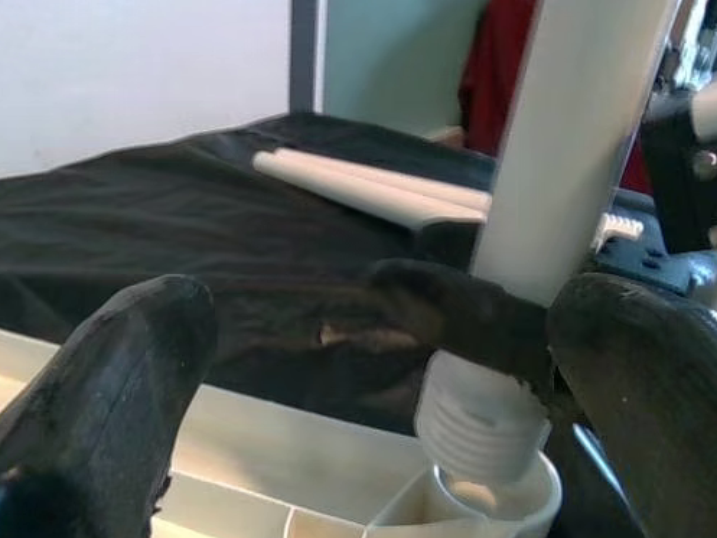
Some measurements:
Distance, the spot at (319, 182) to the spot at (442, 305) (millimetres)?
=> Roughly 438 millimetres in a straight line.
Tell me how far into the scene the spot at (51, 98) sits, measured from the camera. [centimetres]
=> The camera is 62.2 centimetres from the spot at (51, 98).
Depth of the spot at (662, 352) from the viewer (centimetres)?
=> Maybe 7.4 centimetres.
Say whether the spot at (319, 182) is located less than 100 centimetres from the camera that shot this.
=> Yes
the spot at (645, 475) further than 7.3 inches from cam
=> No
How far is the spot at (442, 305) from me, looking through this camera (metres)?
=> It's roughly 0.188 metres from the lens.
